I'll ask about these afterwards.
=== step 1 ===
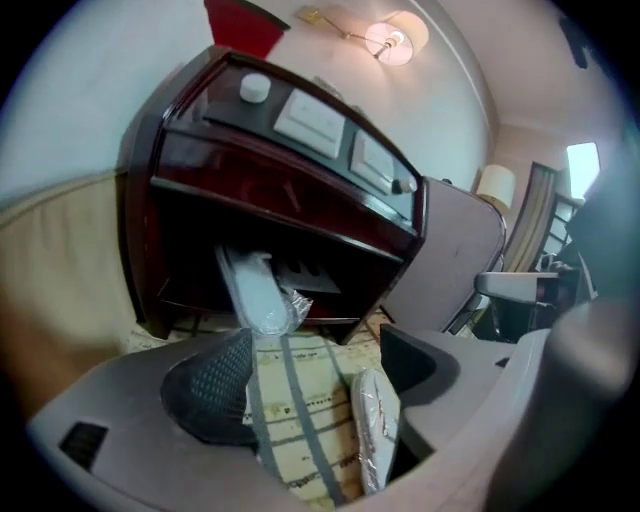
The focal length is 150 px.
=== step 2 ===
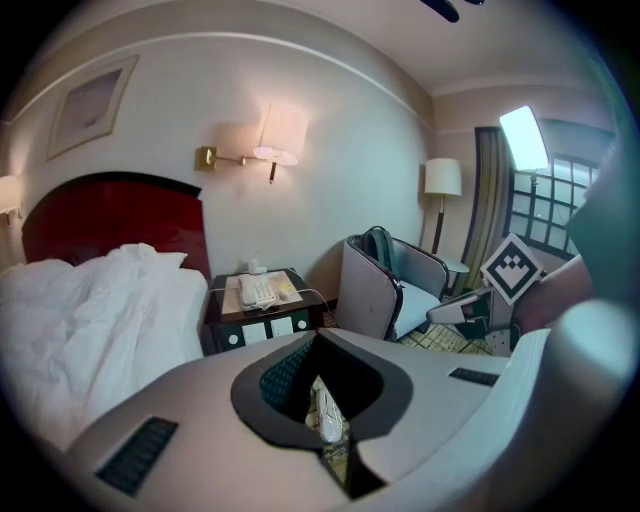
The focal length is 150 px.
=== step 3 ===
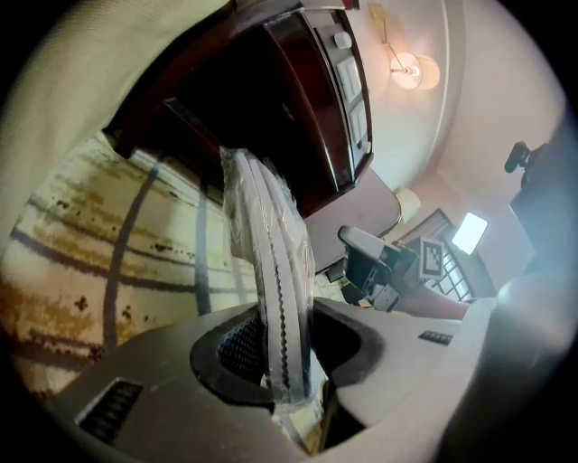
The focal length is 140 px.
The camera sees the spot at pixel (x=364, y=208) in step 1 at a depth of 8.6 inches.
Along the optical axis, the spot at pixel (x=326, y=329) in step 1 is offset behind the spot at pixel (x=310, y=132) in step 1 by 11.4 inches.
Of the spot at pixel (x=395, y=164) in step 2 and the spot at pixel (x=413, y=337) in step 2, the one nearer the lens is the spot at pixel (x=413, y=337) in step 2.
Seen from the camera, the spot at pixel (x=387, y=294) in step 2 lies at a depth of 27.8 inches.
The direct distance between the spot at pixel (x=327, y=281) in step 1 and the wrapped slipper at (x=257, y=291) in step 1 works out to 10.6 inches.
